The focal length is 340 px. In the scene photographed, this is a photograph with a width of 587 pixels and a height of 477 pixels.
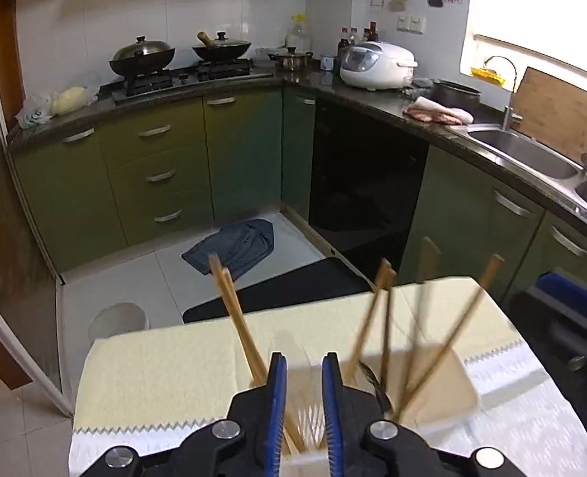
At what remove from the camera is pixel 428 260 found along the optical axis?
1083mm

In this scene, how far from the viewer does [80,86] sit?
4.758 ft

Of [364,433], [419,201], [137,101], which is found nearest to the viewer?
[364,433]

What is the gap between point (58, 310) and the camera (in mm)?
1304

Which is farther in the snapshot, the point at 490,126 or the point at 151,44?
the point at 151,44

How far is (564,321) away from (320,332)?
34.3 centimetres

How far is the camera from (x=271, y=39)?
189.0cm

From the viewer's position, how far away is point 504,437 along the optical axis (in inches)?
11.25

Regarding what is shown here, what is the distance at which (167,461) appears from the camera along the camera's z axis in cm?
6.5

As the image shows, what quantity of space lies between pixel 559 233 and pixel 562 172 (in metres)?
0.364

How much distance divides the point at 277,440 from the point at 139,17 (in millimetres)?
2031

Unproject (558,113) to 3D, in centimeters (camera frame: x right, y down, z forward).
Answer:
(95.2, -49.8, 92.1)

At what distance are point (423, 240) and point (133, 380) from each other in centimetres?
96.6

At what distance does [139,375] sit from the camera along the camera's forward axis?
357 mm

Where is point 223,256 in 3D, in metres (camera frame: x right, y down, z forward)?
(-0.344, 0.086, 1.670)

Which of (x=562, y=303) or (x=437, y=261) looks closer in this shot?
(x=562, y=303)

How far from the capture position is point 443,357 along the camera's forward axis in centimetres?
21.3

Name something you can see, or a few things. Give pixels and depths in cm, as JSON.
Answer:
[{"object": "cloth", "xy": [529, 445], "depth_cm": 27.2}]
